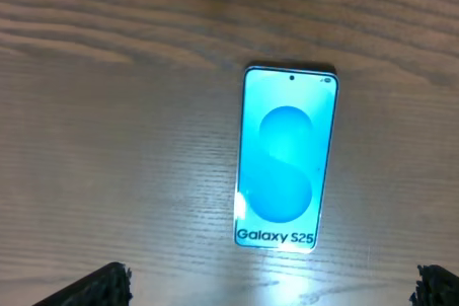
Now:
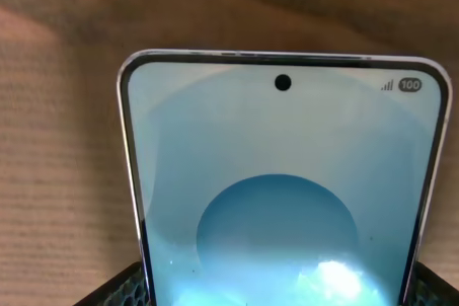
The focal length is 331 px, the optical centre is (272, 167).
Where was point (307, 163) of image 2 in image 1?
[294, 107]
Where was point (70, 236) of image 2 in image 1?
[208, 137]
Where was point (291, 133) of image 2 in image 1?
[290, 97]
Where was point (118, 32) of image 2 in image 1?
[238, 67]
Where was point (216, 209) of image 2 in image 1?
[265, 122]
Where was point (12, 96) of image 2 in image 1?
[200, 85]
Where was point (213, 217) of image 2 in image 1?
[264, 125]
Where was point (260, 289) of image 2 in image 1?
[278, 153]
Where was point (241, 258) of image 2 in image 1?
[272, 140]
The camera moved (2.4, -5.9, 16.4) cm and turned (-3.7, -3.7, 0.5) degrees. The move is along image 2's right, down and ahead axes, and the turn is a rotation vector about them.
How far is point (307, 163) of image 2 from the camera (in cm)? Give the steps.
Match in image 1: (294, 107)
Lens distortion: small
Corrected for the turn = (294, 107) rotated by (3.7, 3.7, -0.5) degrees = (315, 84)
Parallax in y = 84 − 163 = -79 px
Pixels from centre = 84 − 167 = -83 px
Depth = (focal length × move down − pixels from centre × move ahead) / parallax = (331 × (-5.9) − (-83) × 16.4) / (-79) = (-1952.9 − (-1361.2)) / (-79) = -591.7 / (-79) = 7.5 cm
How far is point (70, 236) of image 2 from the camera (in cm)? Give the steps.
Match in image 1: (208, 137)
Lens distortion: small
Corrected for the turn = (208, 137) rotated by (3.7, 3.7, -0.5) degrees = (229, 116)
Parallax in x = 229 − 70 = 159 px
Pixels from centre = 229 − 272 = -43 px
Depth = (focal length × move right − pixels from centre × move ahead) / parallax = (331 × 2.4 − (-43) × 16.4) / 159 = (794.4 − (-705.2)) / 159 = 1499.6 / 159 = 9.4 cm
